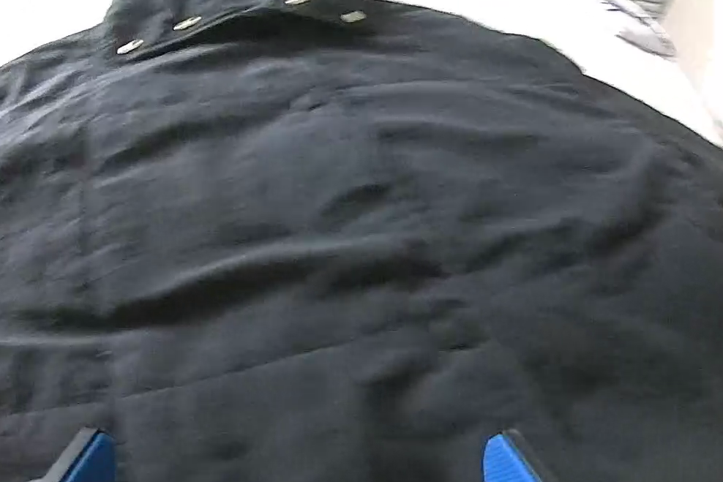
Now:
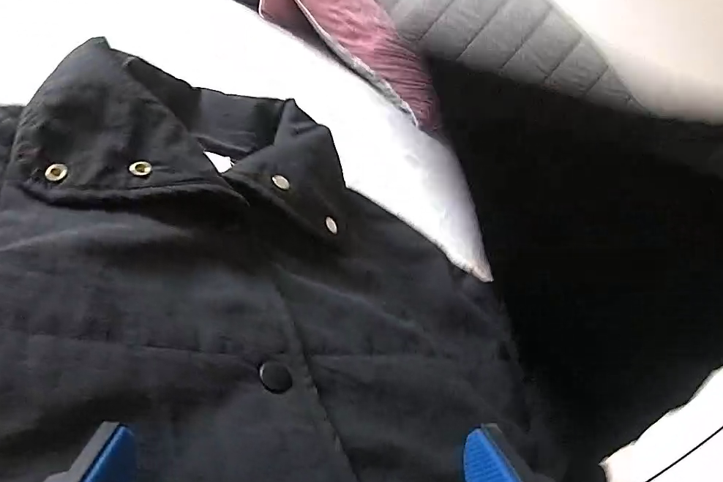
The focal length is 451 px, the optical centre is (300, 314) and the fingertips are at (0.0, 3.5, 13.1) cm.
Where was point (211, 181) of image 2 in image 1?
[237, 11]
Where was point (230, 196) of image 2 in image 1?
[256, 17]
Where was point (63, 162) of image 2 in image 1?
[133, 39]
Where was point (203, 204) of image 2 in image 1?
[238, 27]
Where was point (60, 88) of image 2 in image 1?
[117, 3]
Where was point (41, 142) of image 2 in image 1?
[115, 34]
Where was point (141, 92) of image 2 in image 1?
out of view
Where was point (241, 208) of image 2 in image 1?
[271, 24]
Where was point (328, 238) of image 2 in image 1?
[350, 26]
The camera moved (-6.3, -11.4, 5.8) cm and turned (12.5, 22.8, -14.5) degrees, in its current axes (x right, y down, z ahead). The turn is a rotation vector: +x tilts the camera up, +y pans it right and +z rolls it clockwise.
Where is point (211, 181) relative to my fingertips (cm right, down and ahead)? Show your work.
Same point in image 1: (237, 11)
Lens distortion: too large to triangulate
Estimated depth ~ 25.1 cm
Right of the camera ~ -5.2 cm
Down from the camera ~ -7.8 cm
From the fingertips = (right, down, depth) - fingertips = (-5.2, -7.8, 25.1) - (0.0, 3.5, 13.1) = (-5.2, -11.3, 12.0) cm
Between the fingers? no
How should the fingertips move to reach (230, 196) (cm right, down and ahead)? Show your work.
Same point in image 1: (256, 17)
Lens distortion: too large to triangulate
Estimated depth ~ 25.7 cm
Right of the camera ~ -4.1 cm
Down from the camera ~ -6.9 cm
From the fingertips = (right, down, depth) - fingertips = (-4.1, -6.9, 25.7) - (0.0, 3.5, 13.1) = (-4.1, -10.4, 12.6) cm
Between the fingers? no
